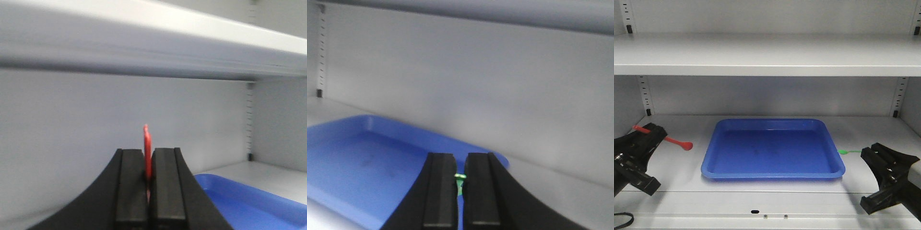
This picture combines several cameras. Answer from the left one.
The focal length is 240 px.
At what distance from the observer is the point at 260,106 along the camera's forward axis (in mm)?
772

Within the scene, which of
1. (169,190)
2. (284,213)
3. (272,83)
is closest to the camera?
(169,190)

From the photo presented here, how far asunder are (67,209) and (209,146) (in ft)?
2.221

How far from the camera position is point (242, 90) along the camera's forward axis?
77.3cm

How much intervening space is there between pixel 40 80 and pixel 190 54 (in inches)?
12.34

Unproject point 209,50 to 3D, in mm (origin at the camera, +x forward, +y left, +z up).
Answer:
(253, -66, 58)

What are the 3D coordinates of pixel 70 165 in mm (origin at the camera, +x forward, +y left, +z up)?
(496, 162, -129)

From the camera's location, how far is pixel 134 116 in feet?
1.872

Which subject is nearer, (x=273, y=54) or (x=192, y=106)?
(x=273, y=54)

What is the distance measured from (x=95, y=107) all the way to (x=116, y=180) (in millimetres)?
448

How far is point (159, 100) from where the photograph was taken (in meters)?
0.608

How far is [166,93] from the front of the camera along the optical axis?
2.026 feet

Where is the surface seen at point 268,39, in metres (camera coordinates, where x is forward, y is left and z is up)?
(0.233, -0.117, 0.064)

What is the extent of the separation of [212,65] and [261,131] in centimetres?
47.7

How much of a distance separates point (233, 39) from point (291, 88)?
0.589m

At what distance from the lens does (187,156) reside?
66.0 centimetres

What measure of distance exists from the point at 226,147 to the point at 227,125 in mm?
71

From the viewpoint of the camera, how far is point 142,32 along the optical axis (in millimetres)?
174

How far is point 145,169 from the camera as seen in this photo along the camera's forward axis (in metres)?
0.094

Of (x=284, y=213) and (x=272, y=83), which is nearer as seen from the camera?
(x=284, y=213)

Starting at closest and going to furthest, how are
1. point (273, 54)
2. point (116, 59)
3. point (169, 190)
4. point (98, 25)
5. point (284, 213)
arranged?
point (169, 190)
point (98, 25)
point (273, 54)
point (116, 59)
point (284, 213)

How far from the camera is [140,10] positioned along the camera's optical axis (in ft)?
0.515

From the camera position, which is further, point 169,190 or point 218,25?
point 218,25
